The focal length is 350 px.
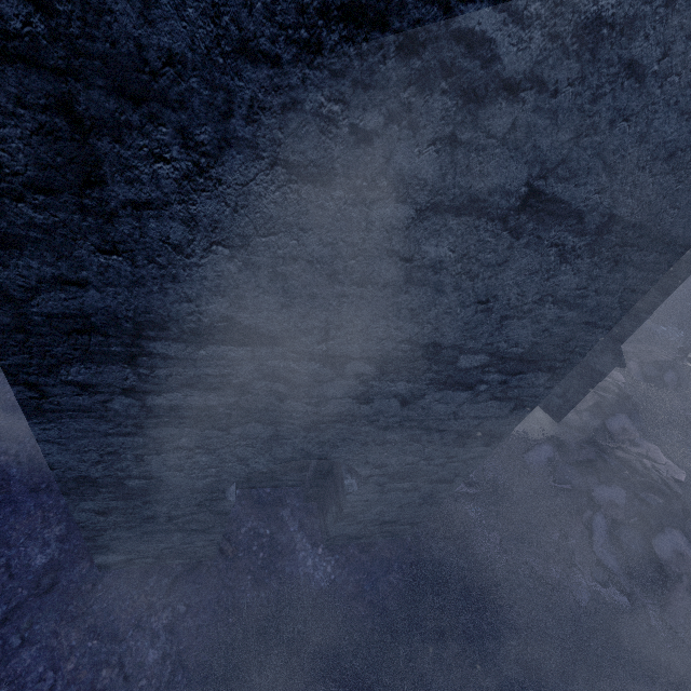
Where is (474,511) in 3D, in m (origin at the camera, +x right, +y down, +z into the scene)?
(1.82, 2.34, 4.87)

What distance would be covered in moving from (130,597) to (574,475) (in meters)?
6.20

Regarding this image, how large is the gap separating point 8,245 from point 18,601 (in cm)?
360

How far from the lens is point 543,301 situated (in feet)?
6.61

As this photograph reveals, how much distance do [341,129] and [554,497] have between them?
608cm

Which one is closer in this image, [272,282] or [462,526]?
[272,282]

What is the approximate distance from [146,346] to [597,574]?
613 cm

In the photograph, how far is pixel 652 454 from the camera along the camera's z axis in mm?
6547

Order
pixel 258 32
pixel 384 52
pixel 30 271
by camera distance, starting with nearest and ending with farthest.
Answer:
1. pixel 258 32
2. pixel 384 52
3. pixel 30 271

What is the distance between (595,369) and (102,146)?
648 cm

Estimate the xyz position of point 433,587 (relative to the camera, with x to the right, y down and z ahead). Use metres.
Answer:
(0.97, 2.67, 3.81)

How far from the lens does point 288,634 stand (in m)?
3.19

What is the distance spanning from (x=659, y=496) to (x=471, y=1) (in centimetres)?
736

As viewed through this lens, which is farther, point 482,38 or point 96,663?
point 96,663

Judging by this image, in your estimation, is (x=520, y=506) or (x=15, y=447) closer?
(x=15, y=447)

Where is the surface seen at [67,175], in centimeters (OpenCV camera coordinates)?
(-93, -57, 116)

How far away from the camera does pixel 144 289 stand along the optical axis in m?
1.49

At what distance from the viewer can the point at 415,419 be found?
8.57ft

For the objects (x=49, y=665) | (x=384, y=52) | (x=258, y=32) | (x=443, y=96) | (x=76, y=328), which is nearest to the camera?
(x=258, y=32)

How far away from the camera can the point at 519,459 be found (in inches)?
219

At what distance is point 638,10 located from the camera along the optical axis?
1.16 metres

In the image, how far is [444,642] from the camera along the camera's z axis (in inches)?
143

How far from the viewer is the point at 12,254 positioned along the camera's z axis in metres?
1.29
